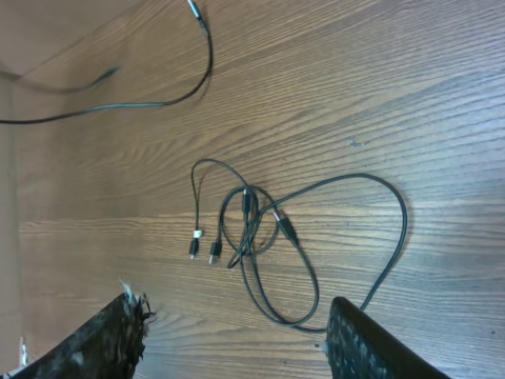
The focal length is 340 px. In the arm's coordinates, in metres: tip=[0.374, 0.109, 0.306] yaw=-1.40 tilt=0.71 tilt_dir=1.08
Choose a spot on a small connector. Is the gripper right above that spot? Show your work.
Small connector: at (216, 247)
Where the gripper would land: (408, 218)
Offset right in the image ~ -0.255 m
Offset up in the image ~ -0.061 m
Image right, in the arm's axes = (cos(yaw), sin(yaw)) = (cos(-1.40), sin(-1.40)) = (0.170, -0.985)
Image up, in the arm's axes = (-sin(yaw), cos(yaw)) = (0.985, 0.170)
Move = offset right * image right + offset up * image up = -0.255 * (0.170, -0.985) + (-0.061) * (0.985, 0.170) = (-0.103, 0.241) m
Goal = tip + move = (0.374, 0.109) + (-0.103, 0.241) = (0.271, 0.350) m
Length of the move = sqrt((-0.103)**2 + 0.241**2) = 0.262 m
Lined up (within 0.02 m)? 0.262 >= 0.02, so no
